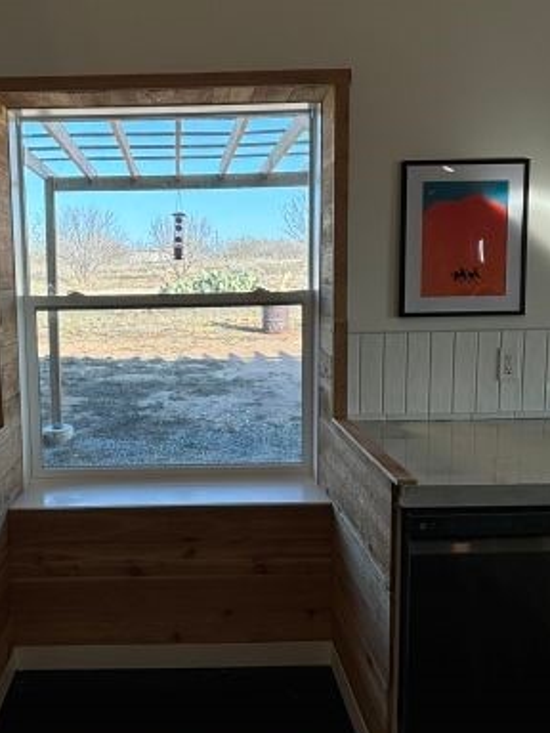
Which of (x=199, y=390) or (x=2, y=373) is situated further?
(x=199, y=390)

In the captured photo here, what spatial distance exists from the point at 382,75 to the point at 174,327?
122cm

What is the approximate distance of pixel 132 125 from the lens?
8.06 feet

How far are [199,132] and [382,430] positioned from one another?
1.37 metres

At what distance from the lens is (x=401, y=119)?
2.34m

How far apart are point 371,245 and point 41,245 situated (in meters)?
1.31

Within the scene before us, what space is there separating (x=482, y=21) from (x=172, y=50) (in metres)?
1.10

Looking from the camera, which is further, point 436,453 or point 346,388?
point 346,388

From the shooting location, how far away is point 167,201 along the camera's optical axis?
8.29 ft

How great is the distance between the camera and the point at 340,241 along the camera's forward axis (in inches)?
93.0

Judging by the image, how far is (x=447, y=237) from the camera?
2.42 m

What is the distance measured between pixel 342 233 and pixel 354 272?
0.49ft

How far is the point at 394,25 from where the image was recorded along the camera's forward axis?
7.47 feet

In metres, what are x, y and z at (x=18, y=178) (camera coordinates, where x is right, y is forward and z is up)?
(-1.04, 2.40, 0.77)

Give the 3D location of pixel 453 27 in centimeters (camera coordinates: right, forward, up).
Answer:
(62, 231, 121)

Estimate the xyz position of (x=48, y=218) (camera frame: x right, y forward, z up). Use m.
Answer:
(-0.93, 2.47, 0.62)

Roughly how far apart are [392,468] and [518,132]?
4.48ft

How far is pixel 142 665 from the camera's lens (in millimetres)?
2390

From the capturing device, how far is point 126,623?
2.35 m

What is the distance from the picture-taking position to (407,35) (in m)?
2.29

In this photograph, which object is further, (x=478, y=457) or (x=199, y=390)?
(x=199, y=390)
